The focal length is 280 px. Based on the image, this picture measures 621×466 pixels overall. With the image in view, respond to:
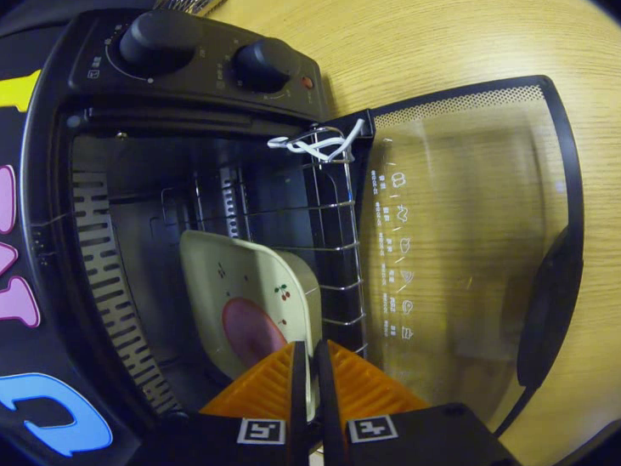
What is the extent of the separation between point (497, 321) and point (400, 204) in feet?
0.386

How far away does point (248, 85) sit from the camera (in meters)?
0.121

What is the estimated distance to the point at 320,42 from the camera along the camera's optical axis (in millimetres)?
191

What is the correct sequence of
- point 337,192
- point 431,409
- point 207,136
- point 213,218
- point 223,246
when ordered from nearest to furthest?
point 431,409
point 207,136
point 337,192
point 223,246
point 213,218

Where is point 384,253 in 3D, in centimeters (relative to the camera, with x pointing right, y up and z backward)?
(5.4, -1.7, -19.8)

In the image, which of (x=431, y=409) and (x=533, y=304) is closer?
(x=431, y=409)

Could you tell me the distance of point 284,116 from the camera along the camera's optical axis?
5.61 inches

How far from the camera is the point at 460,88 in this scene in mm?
136

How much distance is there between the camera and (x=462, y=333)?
0.167 meters

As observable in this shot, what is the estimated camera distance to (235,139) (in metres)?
0.134

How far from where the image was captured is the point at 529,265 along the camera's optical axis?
0.435ft

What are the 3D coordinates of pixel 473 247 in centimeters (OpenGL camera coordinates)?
(10.4, -1.0, -15.7)

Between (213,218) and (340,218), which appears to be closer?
(340,218)

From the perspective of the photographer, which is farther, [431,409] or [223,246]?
[223,246]

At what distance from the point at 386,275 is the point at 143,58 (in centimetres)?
21.0

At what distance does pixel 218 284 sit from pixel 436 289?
159 mm

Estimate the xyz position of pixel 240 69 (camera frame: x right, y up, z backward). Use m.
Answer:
(-0.034, 0.094, -0.114)

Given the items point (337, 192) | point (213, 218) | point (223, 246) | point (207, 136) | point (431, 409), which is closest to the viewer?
point (431, 409)

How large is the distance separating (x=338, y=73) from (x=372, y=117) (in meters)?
0.090

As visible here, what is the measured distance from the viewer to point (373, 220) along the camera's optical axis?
200mm

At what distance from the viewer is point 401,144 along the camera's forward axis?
175mm

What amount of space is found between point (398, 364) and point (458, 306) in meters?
0.084

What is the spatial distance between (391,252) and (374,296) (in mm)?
44
